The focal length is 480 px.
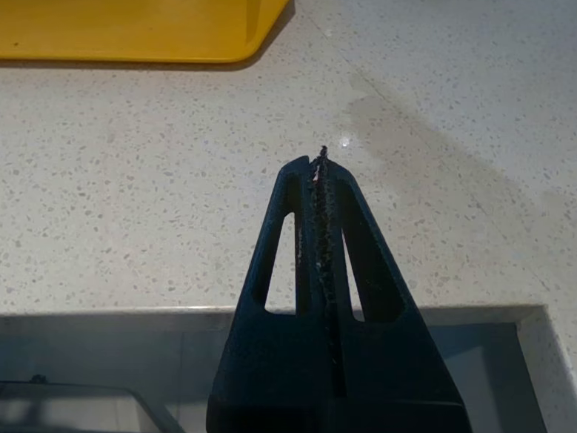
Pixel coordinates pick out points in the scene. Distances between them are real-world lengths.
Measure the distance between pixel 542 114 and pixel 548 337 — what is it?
6.82 inches

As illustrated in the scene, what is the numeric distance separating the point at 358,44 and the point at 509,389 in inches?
10.73

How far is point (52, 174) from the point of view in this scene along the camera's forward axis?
0.303 metres

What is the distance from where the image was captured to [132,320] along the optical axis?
27.2 cm

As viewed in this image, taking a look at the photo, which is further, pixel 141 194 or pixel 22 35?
pixel 22 35

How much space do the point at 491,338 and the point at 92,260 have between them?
0.249m

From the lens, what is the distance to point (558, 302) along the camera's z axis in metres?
0.292

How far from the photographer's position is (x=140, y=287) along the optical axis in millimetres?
272

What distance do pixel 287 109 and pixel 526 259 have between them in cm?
18.9

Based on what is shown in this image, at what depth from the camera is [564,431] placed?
0.270 meters

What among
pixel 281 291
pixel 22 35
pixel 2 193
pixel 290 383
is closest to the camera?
pixel 290 383

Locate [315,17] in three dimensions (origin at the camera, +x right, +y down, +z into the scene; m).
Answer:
(0.023, -0.170, 0.399)

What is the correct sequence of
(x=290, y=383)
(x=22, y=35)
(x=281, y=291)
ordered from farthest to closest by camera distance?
1. (x=22, y=35)
2. (x=281, y=291)
3. (x=290, y=383)

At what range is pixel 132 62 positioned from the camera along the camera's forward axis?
1.167 ft

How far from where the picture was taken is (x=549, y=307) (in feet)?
0.953

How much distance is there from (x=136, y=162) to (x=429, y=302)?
20.7cm

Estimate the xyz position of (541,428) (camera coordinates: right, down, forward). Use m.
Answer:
(0.146, 0.122, 0.281)

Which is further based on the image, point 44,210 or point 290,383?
point 44,210

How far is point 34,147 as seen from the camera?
312 mm

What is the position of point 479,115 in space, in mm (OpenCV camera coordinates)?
(143, -76, 358)

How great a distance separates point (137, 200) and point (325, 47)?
0.197 m

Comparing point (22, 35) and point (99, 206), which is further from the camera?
point (22, 35)

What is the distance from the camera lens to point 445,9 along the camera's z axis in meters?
0.416
